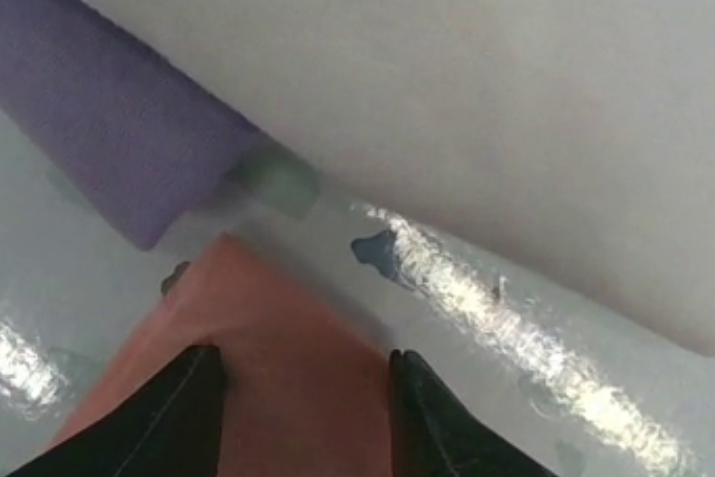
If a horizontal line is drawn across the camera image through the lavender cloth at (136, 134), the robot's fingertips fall below it.
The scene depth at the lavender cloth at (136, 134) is 0.123 meters.
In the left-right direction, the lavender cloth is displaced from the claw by 0.024 meters left.
